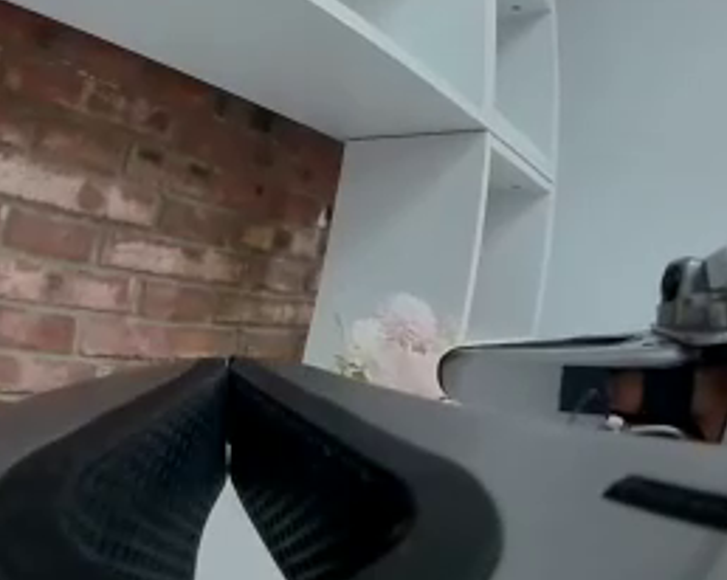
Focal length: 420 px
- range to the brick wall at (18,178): 35.9 centimetres
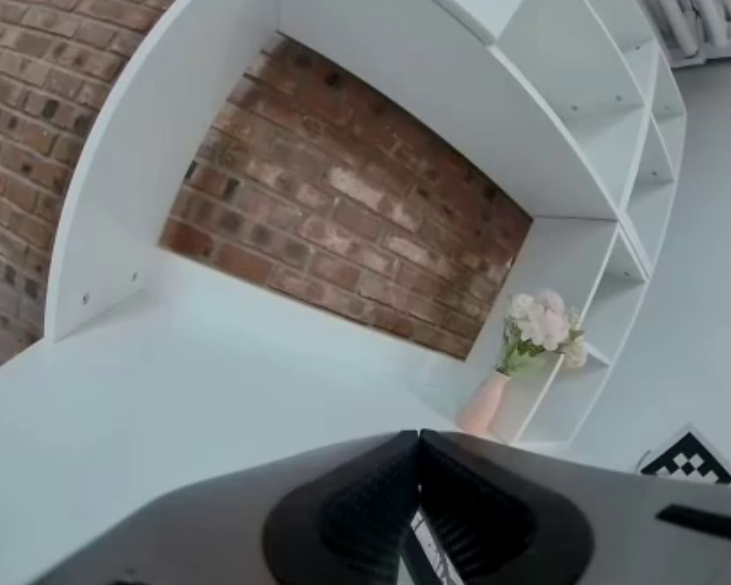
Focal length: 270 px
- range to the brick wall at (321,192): 53.4 centimetres
